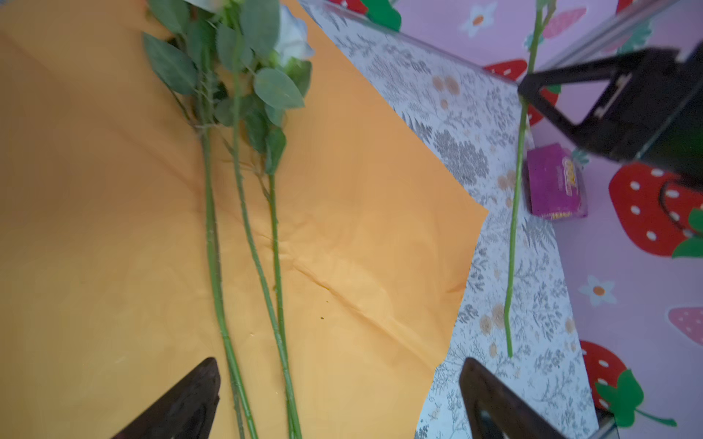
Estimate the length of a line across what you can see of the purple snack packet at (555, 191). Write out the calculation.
True size ≈ 13.7 cm
Edge pixels: (547, 145), (560, 218)
Apparent size = sqrt((560 - 547)^2 + (218 - 145)^2) = 74 px
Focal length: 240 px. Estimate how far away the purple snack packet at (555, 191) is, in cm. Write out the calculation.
Depth = focal length * true size / apparent size = 240 * 13.7 / 74 = 44.4 cm
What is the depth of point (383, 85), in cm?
39.0
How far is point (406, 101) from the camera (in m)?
0.405
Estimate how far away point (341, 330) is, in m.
0.287
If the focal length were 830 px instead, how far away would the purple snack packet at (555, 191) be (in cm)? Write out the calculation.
Depth = focal length * true size / apparent size = 830 * 13.7 / 74 = 153.7 cm
